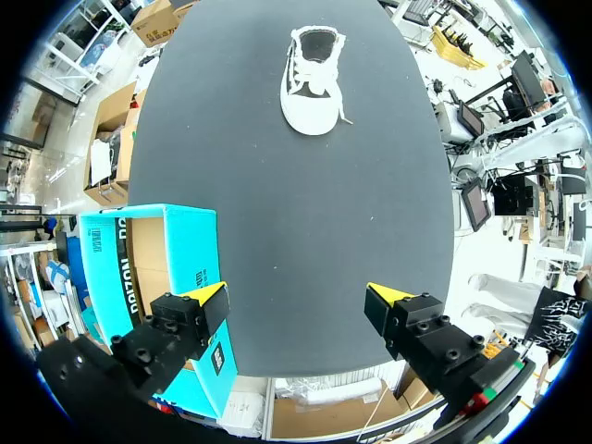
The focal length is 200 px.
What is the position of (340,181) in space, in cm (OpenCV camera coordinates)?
(7.1, -5.8, 31.5)

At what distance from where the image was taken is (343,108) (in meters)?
0.314

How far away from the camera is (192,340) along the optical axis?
0.063 meters

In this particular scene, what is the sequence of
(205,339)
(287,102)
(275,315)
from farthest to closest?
(275,315), (287,102), (205,339)

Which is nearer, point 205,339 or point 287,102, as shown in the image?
point 205,339

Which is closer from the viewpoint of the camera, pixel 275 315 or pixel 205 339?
pixel 205 339

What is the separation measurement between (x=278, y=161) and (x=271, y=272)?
0.183m

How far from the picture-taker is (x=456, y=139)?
32.76 inches

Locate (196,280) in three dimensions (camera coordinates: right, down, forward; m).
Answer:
(-0.132, 0.083, 0.221)

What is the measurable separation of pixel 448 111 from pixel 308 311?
50.02 inches

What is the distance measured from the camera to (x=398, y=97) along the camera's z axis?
1.044 ft

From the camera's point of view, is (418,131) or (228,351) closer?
(228,351)

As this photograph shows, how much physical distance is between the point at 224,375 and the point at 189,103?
0.521 m

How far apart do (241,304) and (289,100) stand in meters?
0.355

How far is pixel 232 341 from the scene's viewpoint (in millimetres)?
312

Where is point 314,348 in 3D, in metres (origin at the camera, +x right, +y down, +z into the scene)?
(0.033, 0.255, 0.318)

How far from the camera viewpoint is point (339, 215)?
316 mm

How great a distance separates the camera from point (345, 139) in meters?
0.315

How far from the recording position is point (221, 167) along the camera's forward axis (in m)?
0.308

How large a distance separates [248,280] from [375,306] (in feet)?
0.853

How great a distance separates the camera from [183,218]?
0.665 ft

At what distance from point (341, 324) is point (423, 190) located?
0.299 metres

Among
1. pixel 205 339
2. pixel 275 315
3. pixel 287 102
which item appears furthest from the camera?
pixel 275 315
